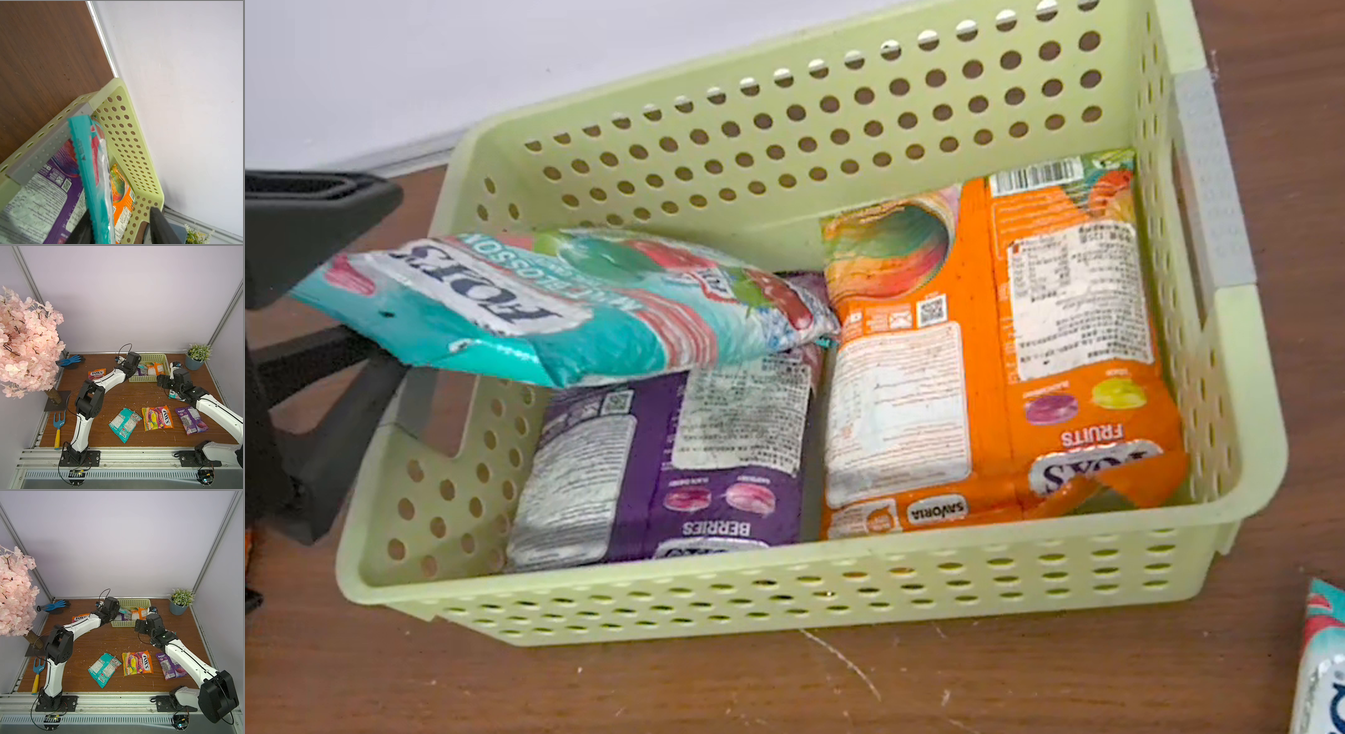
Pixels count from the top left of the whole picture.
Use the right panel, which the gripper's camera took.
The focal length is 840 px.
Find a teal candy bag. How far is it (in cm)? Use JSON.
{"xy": [579, 305], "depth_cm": 31.1}
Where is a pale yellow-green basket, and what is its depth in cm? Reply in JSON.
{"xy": [802, 583], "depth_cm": 26.6}
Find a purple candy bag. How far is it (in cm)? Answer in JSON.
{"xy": [672, 465], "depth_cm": 32.8}
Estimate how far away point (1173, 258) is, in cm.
29.1
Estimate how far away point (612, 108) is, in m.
0.361
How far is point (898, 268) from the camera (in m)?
0.353
